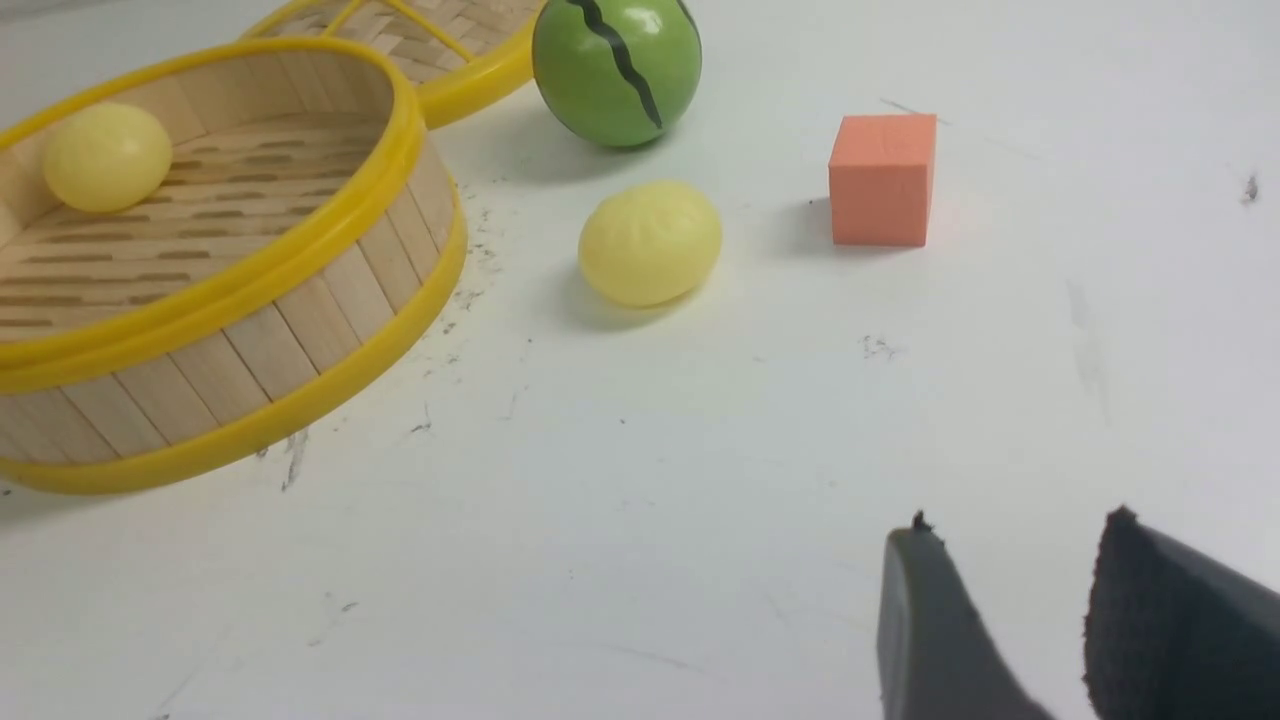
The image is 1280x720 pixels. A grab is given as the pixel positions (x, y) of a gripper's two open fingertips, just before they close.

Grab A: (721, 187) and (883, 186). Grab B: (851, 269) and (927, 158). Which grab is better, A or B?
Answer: B

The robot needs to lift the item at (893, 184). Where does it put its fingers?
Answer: [[782, 217], [997, 210]]

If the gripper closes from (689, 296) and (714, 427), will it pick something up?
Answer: No

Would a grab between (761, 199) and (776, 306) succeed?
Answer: No

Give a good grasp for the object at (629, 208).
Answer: [[552, 283], [764, 237]]

